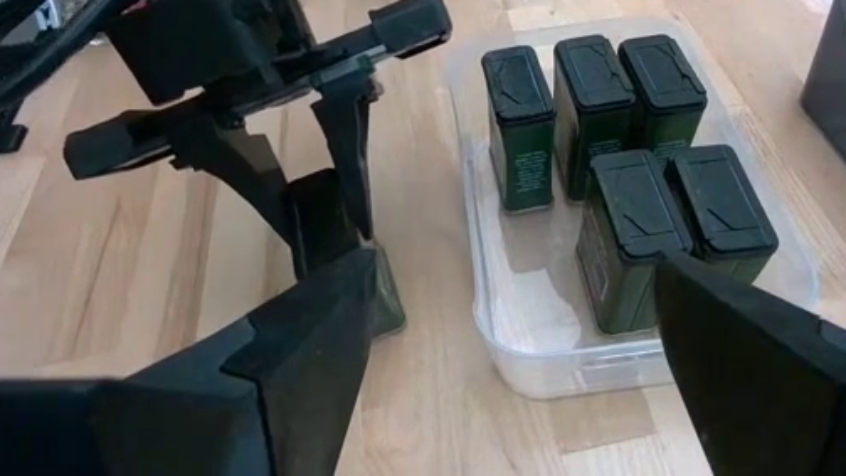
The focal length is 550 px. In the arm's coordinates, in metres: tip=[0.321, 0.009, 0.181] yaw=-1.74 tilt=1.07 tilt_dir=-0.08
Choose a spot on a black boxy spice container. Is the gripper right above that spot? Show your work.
Black boxy spice container: pixel (634, 226)
Going straight down, the gripper lands at: (544, 472)
Gap right in the picture ≈ 0.047 m
Gap up in the picture ≈ 0.075 m
Picture right, in the arm's axes = (cos(yaw), sin(yaw)) = (cos(-1.74), sin(-1.74)) = (-0.168, -0.986)
Picture up, in the arm's axes = (-sin(yaw), cos(yaw)) = (0.986, -0.168)
Move = gap right · picture right + gap up · picture up = 0.047 · (-0.168, -0.986) + 0.075 · (0.986, -0.168) = (0.066, -0.059) m
New position = tip + move = (0.321, 0.009) + (0.066, -0.059) = (0.387, -0.050) m
Length of the move = √(0.066² + (-0.059)²) = 0.089 m
Lined up (within 0.02 m)? 0.089 ≥ 0.02, so no
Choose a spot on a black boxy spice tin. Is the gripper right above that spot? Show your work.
Black boxy spice tin: pixel (735, 238)
Going straight down, the gripper lands at: (544, 472)
Gap right in the picture ≈ 0.086 m
Gap up in the picture ≈ 0.066 m
Picture right, in the arm's axes = (cos(yaw), sin(yaw)) = (cos(-1.74), sin(-1.74)) = (-0.168, -0.986)
Picture up, in the arm's axes = (-sin(yaw), cos(yaw)) = (0.986, -0.168)
Move = gap right · picture right + gap up · picture up = 0.086 · (-0.168, -0.986) + 0.066 · (0.986, -0.168) = (0.051, -0.096) m
New position = tip + move = (0.321, 0.009) + (0.051, -0.096) = (0.372, -0.087) m
Length of the move = √(0.051² + (-0.096)²) = 0.109 m
Lined up (within 0.02 m)? 0.109 ≥ 0.02, so no
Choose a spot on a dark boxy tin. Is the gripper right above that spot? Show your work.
Dark boxy tin: pixel (671, 96)
Going straight down, the gripper lands at: (544, 472)
Gap right in the picture ≈ 0.080 m
Gap up in the picture ≈ 0.151 m
Picture right, in the arm's axes = (cos(yaw), sin(yaw)) = (cos(-1.74), sin(-1.74)) = (-0.168, -0.986)
Picture up, in the arm's axes = (-sin(yaw), cos(yaw)) = (0.986, -0.168)
Move = gap right · picture right + gap up · picture up = 0.080 · (-0.168, -0.986) + 0.151 · (0.986, -0.168) = (0.135, -0.104) m
New position = tip + move = (0.321, 0.009) + (0.135, -0.104) = (0.456, -0.095) m
Length of the move = √(0.135² + (-0.104)²) = 0.170 m
Lined up (within 0.02 m)? 0.170 ≥ 0.02, so no
